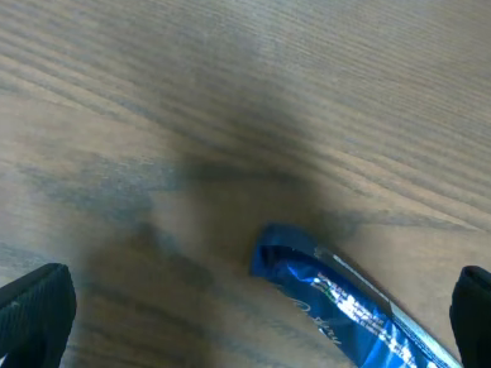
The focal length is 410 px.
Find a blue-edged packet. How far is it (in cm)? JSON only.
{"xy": [381, 340], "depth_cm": 18.0}
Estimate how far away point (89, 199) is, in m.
0.188
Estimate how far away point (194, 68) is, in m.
0.225
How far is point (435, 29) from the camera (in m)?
0.280
